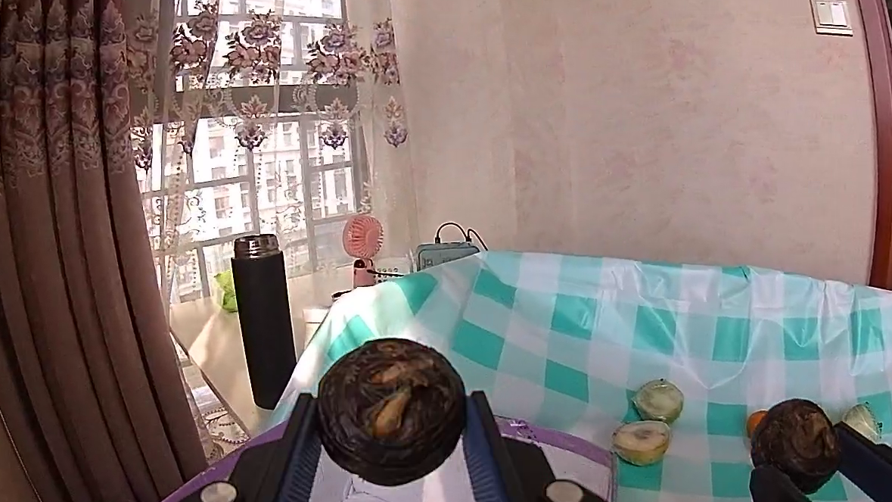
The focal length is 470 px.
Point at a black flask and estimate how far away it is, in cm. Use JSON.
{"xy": [262, 315], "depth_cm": 55.0}
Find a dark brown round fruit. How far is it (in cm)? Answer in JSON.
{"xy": [390, 410], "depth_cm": 10.8}
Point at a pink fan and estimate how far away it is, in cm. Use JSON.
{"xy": [362, 241], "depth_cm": 93.3}
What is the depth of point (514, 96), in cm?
95.4
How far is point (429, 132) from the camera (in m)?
1.167
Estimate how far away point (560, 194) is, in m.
1.100
